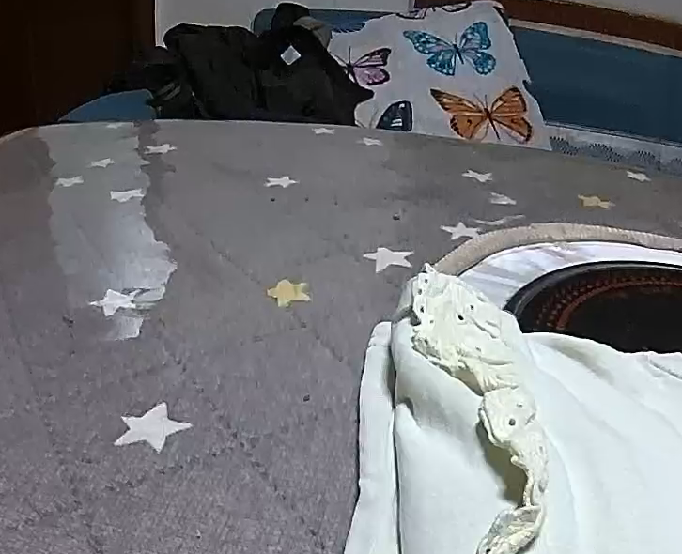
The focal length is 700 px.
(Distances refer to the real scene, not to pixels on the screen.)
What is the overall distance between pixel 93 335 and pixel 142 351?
0.087 ft

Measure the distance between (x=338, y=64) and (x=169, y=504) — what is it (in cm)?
150.9

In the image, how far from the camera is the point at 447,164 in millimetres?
508

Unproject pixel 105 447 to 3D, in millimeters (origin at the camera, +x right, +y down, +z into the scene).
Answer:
(-73, 50, 203)

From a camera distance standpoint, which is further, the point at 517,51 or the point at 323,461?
the point at 517,51

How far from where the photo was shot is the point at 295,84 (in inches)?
59.05

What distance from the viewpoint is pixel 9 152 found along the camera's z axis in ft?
1.841

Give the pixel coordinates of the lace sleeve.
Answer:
[501,428]

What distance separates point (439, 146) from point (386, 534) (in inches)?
16.98

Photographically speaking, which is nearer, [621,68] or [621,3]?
[621,68]

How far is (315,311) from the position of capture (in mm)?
288

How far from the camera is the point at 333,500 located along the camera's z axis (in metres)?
0.185

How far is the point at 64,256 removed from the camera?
13.48 inches

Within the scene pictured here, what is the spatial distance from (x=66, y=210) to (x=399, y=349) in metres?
0.273

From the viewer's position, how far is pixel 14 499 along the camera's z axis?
180 mm

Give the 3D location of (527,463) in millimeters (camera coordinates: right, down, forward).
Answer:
(47, 46, 166)

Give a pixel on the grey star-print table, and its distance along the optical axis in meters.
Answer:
(12, 428), 0.211 meters

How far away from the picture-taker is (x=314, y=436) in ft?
0.696

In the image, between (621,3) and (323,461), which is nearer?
(323,461)

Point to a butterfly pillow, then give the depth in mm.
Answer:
[454, 71], 1599 mm
